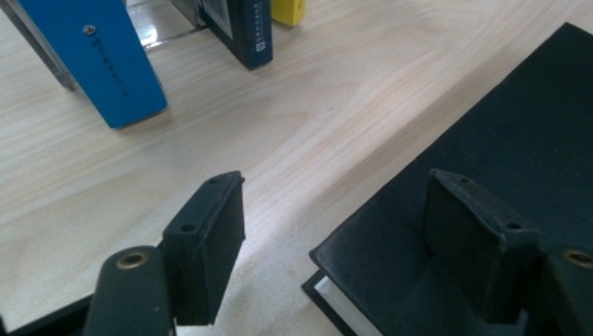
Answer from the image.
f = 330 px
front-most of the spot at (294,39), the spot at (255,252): The spot at (255,252).
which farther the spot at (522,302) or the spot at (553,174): The spot at (553,174).
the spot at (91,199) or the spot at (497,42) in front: The spot at (91,199).
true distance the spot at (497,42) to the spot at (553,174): 15.2 cm.
